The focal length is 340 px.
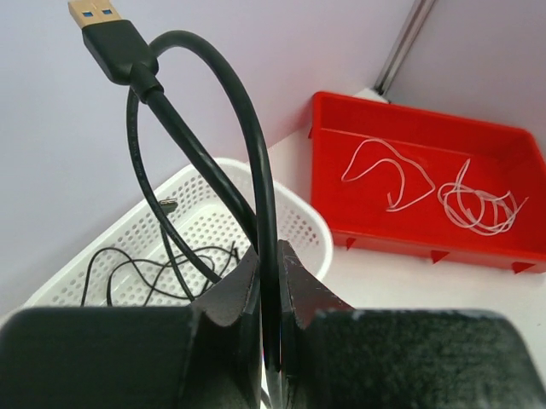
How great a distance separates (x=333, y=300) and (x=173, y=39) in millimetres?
103

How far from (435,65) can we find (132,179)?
25.77 inches

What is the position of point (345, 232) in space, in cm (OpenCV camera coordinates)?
(9.8, 3.1, 46.4)

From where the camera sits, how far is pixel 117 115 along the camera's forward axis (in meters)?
0.33

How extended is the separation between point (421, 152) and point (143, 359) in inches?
28.41

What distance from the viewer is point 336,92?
0.68 metres

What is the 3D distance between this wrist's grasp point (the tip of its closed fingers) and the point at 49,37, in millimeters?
236

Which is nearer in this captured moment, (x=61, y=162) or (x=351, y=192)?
(x=61, y=162)

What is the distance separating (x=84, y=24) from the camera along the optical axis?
0.09 metres

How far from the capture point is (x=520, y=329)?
1.662 feet

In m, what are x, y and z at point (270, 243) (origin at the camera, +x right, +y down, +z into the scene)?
(-0.002, 0.010, 0.101)

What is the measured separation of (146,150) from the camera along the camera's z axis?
0.40m

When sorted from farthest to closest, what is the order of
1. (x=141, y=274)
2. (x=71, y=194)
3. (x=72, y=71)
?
1. (x=141, y=274)
2. (x=71, y=194)
3. (x=72, y=71)

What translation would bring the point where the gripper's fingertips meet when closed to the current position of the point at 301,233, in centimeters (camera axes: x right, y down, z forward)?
(4.0, 1.6, 33.5)

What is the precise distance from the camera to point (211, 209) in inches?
20.94

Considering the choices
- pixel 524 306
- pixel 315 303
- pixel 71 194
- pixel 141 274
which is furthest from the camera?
pixel 524 306

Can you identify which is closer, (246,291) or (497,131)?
(246,291)

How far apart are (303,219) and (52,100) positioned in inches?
12.40

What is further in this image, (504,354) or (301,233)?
(301,233)

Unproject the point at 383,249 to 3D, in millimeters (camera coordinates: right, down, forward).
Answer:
(170, 62, 524)

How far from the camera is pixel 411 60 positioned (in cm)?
73.8

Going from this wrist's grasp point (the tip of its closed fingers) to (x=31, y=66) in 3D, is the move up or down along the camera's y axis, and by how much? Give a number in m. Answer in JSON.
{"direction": "up", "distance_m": 0.124}

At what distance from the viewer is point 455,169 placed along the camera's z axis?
2.164ft

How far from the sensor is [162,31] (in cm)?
30.5

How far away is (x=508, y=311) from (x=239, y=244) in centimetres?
43.3

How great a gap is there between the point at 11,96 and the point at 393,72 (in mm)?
741

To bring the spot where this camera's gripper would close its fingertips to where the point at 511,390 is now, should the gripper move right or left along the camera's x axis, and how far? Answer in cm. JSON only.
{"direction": "right", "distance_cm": 2.2}
